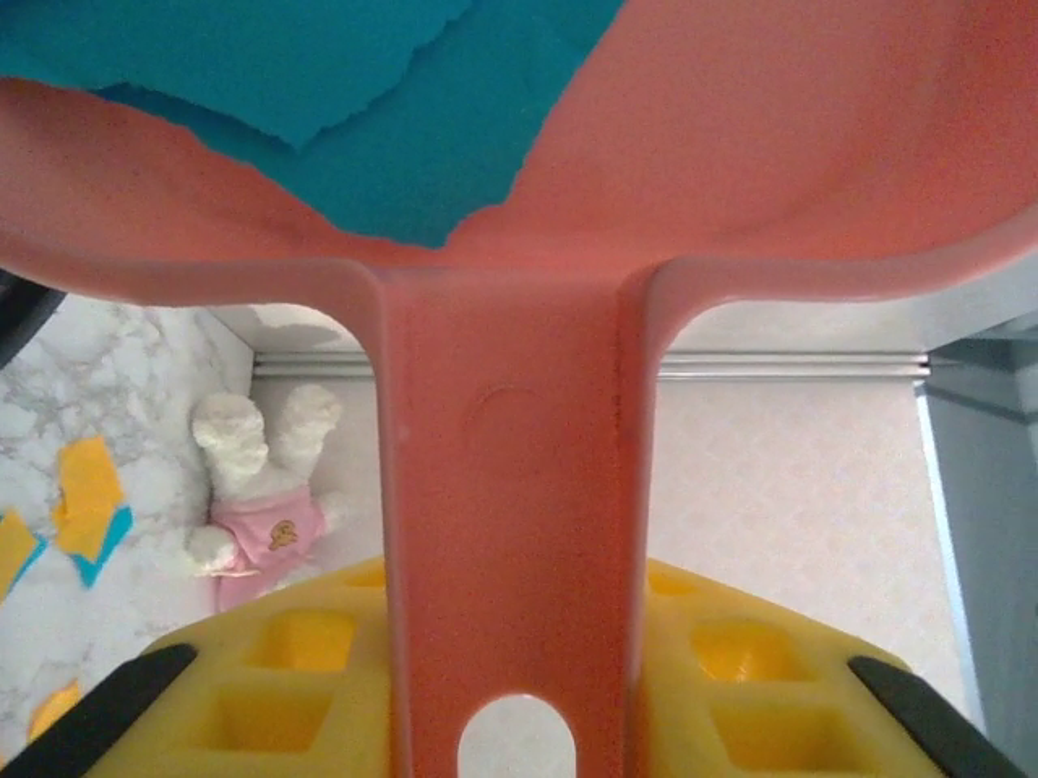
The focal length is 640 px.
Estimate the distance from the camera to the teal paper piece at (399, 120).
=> The teal paper piece at (399, 120) lies at roughly 0.088 m from the camera.
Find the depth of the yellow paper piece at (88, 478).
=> The yellow paper piece at (88, 478) has a depth from the camera of 0.503 m.
